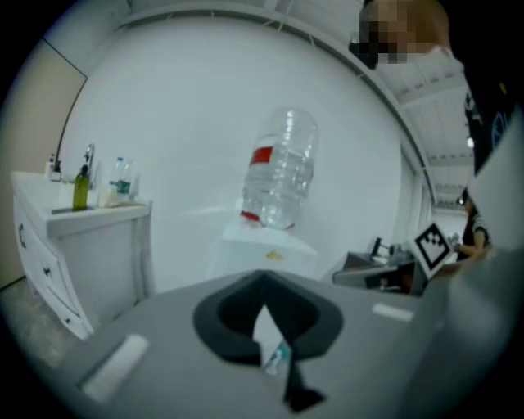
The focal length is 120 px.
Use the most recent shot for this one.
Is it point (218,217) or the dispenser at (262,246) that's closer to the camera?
dispenser at (262,246)

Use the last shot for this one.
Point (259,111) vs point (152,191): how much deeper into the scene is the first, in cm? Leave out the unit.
11.1

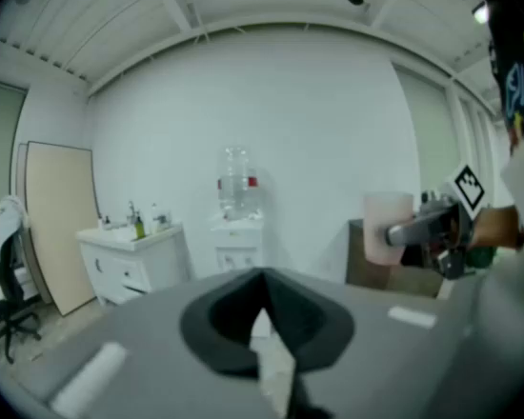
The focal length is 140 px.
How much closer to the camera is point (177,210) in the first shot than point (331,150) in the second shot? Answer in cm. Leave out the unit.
43.1

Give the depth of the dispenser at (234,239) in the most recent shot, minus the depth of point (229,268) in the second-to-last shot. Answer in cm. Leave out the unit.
45.6

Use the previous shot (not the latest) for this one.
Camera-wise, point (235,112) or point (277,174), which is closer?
point (277,174)

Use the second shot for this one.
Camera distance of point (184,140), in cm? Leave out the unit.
105.9

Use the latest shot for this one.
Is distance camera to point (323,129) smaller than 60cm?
no

